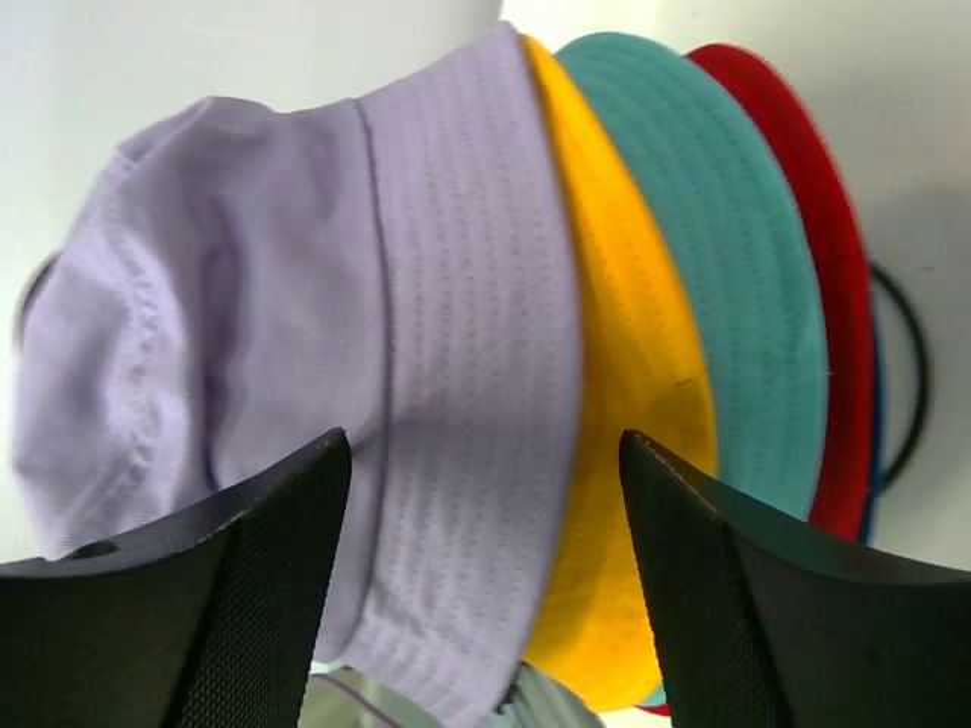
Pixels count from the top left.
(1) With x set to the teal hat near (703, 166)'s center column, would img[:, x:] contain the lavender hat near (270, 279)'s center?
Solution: no
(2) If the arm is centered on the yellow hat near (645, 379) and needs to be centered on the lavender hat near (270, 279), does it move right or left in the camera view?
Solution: left
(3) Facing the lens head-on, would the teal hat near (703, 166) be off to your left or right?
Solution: left
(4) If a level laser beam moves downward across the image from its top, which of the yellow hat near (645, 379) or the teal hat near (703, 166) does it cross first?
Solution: the teal hat
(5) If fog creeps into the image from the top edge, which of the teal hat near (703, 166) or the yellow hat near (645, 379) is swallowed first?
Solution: the teal hat
